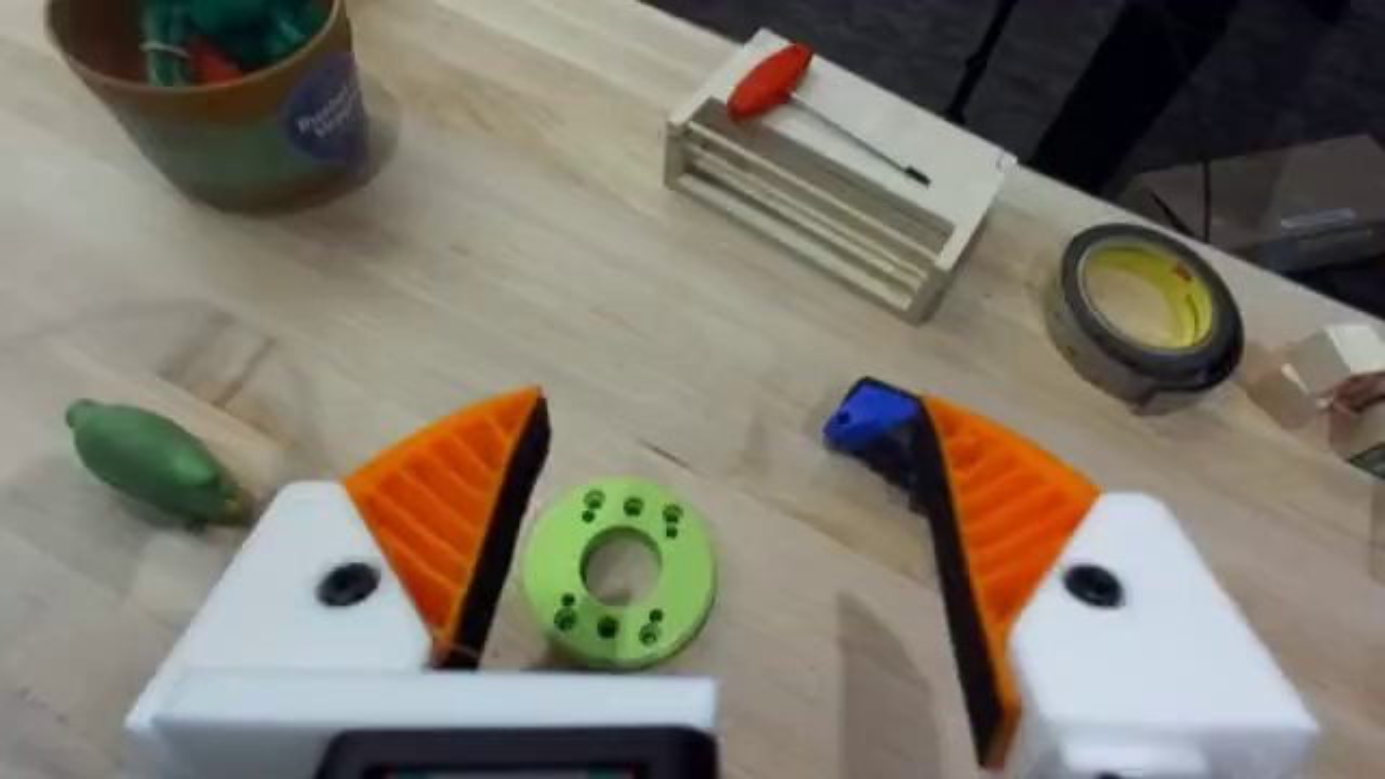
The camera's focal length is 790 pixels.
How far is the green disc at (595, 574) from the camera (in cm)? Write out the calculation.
Actual size ≈ 8.6 cm
Endpoints: (524, 574), (715, 574)
Size in pixels = 715 - 524 = 191 px
Depth = focal length * actual size / size in pixels = 790 * 8.6 / 191 = 35.6 cm
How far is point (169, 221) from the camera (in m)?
0.452
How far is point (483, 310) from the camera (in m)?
0.445
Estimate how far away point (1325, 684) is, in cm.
39.0
